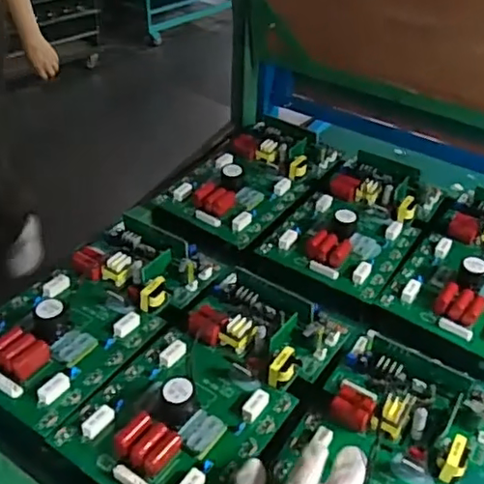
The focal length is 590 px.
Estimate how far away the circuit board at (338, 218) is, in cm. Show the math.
Opposite edges: (395, 161), (313, 279)
Actual size: about 15.3 cm
Apparent size = sqrt((395 - 313)^2 + (279 - 161)^2) = 144 px
Depth = focal length * actual size / apparent size = 590 * 15.3 / 144 = 62.7 cm
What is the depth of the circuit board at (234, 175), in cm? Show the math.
Opposite edges: (196, 237), (314, 133)
Actual size: about 18.3 cm
Apparent size = sqrt((314 - 196)^2 + (237 - 133)^2) = 157 px
Depth = focal length * actual size / apparent size = 590 * 18.3 / 157 = 68.8 cm
